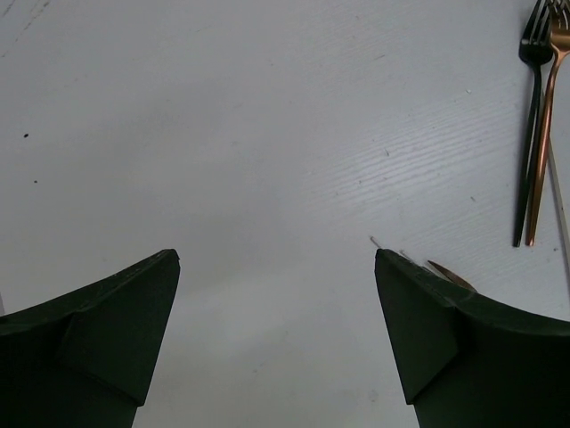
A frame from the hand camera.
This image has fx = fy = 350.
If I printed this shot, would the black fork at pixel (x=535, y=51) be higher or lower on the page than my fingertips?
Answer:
The black fork at pixel (x=535, y=51) is higher in the shot.
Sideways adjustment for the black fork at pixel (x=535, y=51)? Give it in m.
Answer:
Around 0.217 m right.
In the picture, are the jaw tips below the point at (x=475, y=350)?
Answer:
No.
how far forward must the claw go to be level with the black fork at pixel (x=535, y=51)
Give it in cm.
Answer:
The black fork at pixel (x=535, y=51) is 21.2 cm ahead.
